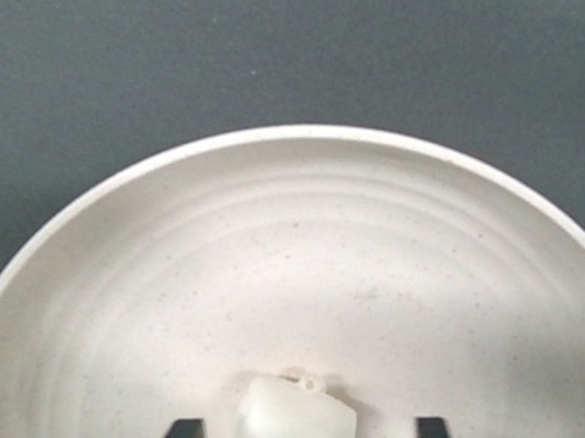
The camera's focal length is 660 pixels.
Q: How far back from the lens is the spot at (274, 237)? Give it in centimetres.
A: 18 cm.
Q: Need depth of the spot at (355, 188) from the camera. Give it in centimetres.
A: 17 cm.
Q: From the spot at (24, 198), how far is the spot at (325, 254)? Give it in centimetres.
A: 9 cm.
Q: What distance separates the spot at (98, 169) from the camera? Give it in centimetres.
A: 19 cm.
